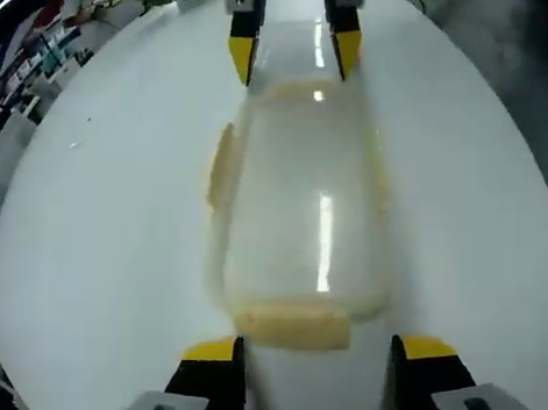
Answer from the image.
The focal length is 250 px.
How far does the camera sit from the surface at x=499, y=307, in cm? 9.5 cm, roughly.
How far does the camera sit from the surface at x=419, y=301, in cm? 11.4 cm, roughly.
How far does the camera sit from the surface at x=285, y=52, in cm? 25.5 cm, roughly.
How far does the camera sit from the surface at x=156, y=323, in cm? 14.2 cm, roughly.
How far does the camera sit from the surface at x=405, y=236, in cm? 13.3 cm, roughly.
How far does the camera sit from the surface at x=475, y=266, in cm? 11.2 cm, roughly.
